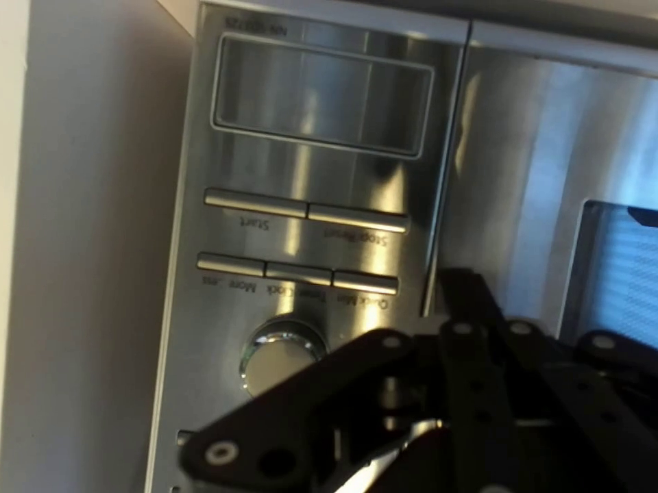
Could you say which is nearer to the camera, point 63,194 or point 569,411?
point 569,411

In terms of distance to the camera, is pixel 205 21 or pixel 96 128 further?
pixel 96 128

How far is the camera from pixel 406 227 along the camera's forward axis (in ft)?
0.54

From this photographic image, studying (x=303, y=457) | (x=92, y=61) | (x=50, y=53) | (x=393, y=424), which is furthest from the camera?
(x=92, y=61)

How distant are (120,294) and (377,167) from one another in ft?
0.41

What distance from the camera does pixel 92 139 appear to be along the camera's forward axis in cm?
17.9

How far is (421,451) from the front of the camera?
0.288 feet

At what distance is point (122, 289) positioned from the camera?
0.719ft

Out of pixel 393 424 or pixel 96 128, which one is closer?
pixel 393 424

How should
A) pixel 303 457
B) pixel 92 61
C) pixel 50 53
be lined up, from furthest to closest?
pixel 92 61, pixel 50 53, pixel 303 457

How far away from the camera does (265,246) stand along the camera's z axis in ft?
0.54

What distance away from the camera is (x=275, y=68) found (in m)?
0.16

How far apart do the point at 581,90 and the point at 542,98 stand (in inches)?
0.52

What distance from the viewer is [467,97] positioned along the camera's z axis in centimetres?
16.0

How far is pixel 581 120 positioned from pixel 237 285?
12.5cm

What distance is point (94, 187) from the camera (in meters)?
0.18

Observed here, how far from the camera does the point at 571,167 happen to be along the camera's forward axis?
0.16m

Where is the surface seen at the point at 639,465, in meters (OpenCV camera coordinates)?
(0.046, 0.033, 0.072)

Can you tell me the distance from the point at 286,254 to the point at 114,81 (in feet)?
0.30

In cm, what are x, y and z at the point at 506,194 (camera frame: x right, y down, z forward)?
(6.0, -1.7, 16.5)

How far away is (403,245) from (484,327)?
46mm

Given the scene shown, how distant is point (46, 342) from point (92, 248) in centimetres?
3.6

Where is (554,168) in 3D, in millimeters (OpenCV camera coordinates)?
(76, -26, 163)
